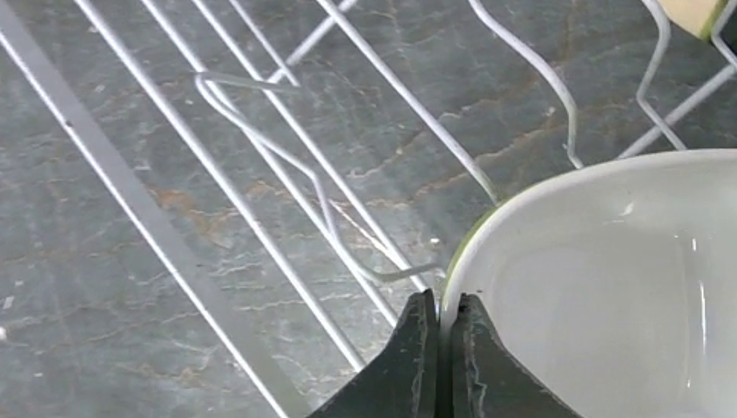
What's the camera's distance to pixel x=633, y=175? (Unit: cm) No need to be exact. 14 centimeters
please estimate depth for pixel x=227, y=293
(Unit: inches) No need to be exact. 12 inches
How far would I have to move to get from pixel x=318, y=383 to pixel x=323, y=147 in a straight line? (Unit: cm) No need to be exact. 10 centimeters
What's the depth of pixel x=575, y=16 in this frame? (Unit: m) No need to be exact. 0.24 meters
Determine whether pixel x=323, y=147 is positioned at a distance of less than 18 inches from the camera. yes
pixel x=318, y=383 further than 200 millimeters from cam yes
